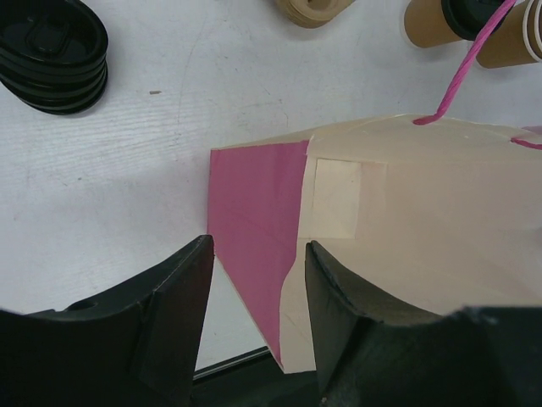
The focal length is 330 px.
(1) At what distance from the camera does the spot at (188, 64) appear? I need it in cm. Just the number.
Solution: 37.1
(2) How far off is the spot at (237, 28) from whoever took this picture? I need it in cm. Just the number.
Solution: 38.1
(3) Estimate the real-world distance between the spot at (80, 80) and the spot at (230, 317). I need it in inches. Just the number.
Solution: 12.4
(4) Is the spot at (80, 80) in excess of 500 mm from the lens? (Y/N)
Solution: N
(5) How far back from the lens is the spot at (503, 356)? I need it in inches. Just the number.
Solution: 1.2
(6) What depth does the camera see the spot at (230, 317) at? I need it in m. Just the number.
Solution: 0.433
